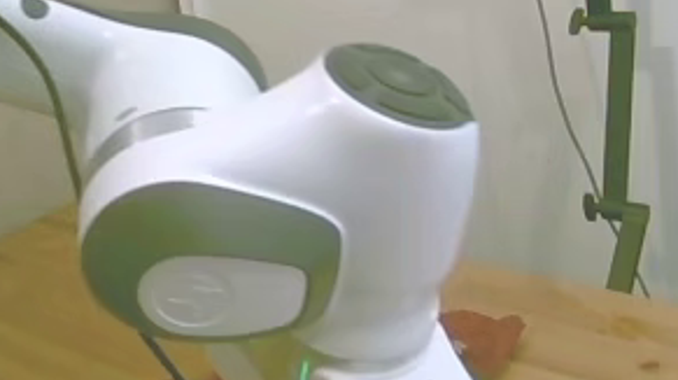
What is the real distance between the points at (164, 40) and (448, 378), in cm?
21.5
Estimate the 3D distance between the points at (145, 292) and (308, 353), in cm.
9.8
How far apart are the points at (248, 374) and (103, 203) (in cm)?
20.5
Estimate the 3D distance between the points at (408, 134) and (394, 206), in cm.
3.2
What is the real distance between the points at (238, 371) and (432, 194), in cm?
21.4
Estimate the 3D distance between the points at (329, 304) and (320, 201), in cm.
5.7
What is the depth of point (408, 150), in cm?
37.0
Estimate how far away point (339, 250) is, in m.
0.385
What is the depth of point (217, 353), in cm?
55.4
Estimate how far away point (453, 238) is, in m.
0.407
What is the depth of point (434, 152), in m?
0.376
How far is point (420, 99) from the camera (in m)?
0.376
